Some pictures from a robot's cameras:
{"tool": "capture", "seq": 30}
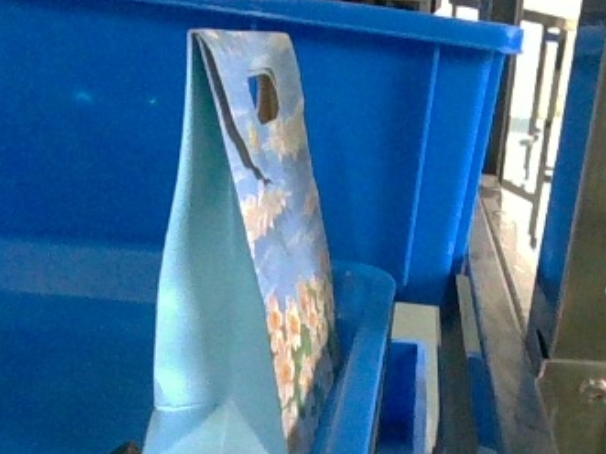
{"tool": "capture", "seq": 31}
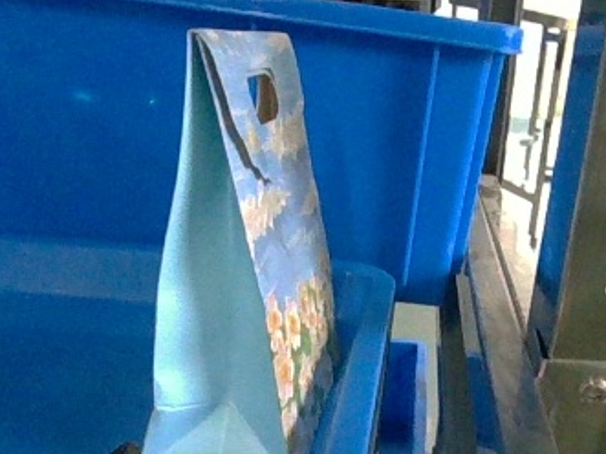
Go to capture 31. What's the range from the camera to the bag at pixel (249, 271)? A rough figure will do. Its depth is about 24 cm.
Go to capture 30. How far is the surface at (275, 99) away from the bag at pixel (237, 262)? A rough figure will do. It comes to 8 cm.
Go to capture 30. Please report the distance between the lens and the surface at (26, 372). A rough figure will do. Approximately 35 cm.
